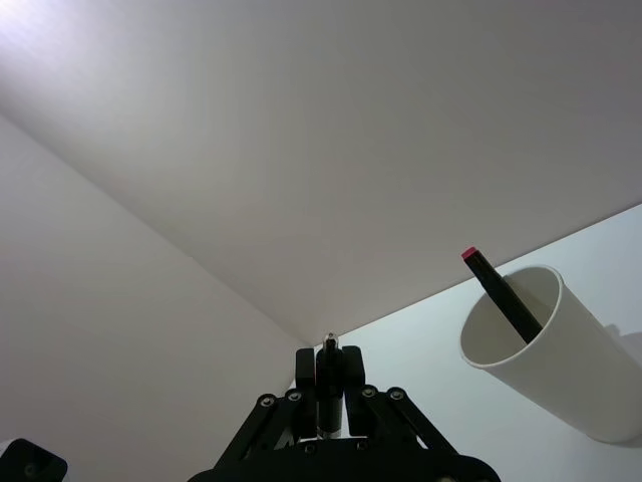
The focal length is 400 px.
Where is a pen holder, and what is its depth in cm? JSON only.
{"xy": [574, 371], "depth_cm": 24.8}
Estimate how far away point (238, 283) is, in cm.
100.1
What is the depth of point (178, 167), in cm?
73.9
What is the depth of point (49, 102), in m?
0.79
